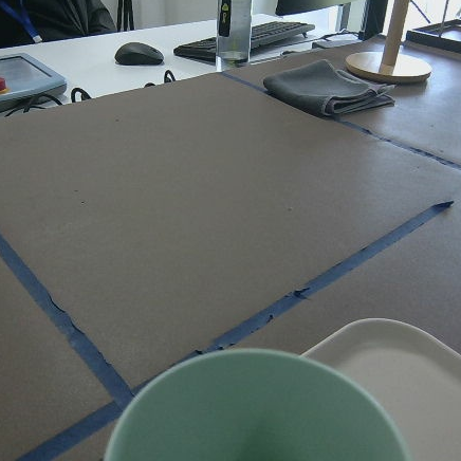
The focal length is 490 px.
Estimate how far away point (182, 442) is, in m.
0.169
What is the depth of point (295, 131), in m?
0.548
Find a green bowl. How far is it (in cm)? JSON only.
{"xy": [231, 405], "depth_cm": 17.5}
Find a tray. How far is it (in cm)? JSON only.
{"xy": [454, 412], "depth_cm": 24.4}
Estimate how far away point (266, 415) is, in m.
0.177
